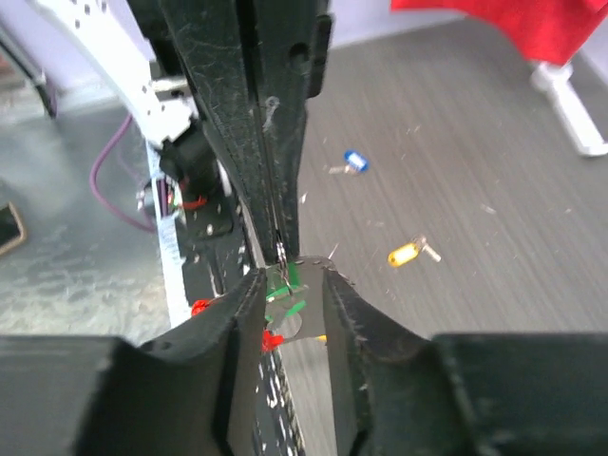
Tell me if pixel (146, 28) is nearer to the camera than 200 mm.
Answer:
Yes
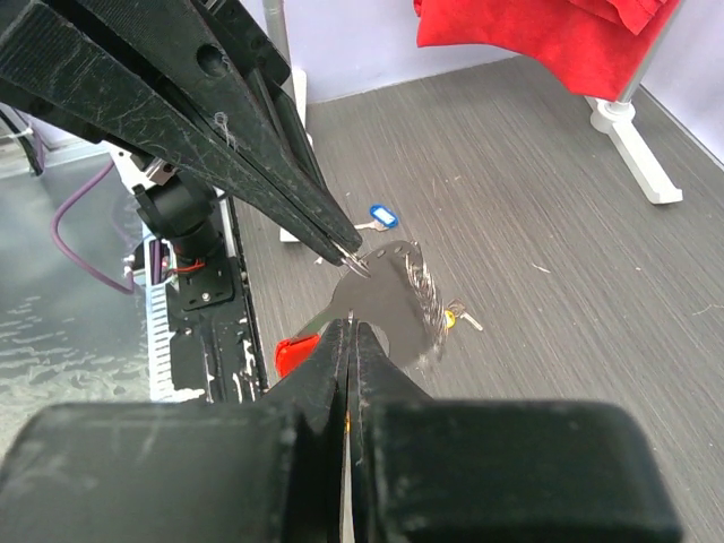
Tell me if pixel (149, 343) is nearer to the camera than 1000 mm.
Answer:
Yes
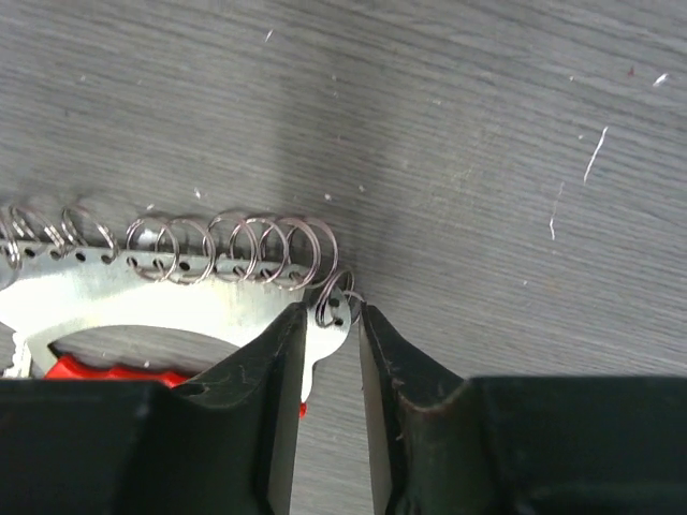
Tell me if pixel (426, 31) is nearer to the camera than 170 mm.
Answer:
Yes
